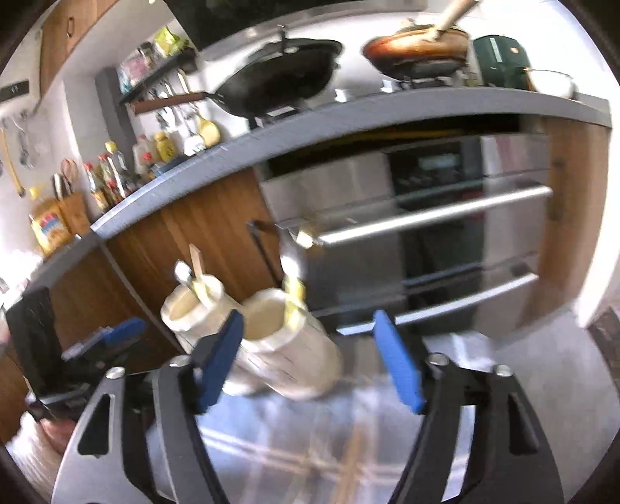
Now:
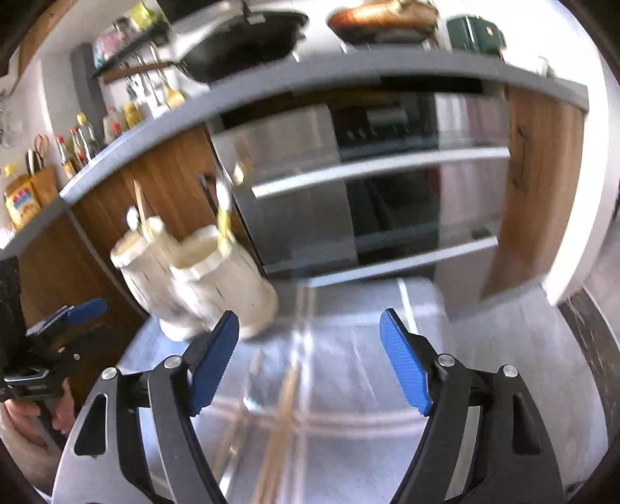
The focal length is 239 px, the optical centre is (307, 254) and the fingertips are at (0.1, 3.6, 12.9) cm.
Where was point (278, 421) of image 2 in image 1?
[343, 473]
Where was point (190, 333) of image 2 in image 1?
[248, 389]
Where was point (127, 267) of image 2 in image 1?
[185, 332]
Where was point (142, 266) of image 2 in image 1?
[203, 332]
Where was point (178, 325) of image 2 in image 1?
[238, 383]
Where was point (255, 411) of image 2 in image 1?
[320, 465]
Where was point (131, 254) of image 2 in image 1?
[190, 319]
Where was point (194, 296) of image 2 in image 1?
[263, 365]
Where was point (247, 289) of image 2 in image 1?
[317, 355]
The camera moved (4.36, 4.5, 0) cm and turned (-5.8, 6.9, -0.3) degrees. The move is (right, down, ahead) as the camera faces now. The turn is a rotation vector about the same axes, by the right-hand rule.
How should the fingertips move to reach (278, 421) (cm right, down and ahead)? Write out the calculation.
In image 1: (343, 473)
Lens distortion: too large to triangulate
Depth ≈ 18.6 cm
Right of the camera ≈ -2.7 cm
Down from the camera ≈ 16.0 cm
Offset = (right, down, depth) - fingertips = (-2.7, 16.0, 18.6) - (0.1, 3.6, 12.9) = (-2.8, 12.4, 5.7) cm
Between the fingers? no
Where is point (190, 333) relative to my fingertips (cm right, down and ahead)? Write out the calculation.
In image 1: (248, 389)
Lens distortion: too large to triangulate
Depth ≈ 27.3 cm
Right of the camera ≈ -15.3 cm
Down from the camera ≈ 10.4 cm
Offset = (right, down, depth) - fingertips = (-15.3, 10.4, 27.3) - (0.1, 3.6, 12.9) = (-15.4, 6.8, 14.4) cm
Between the fingers? no
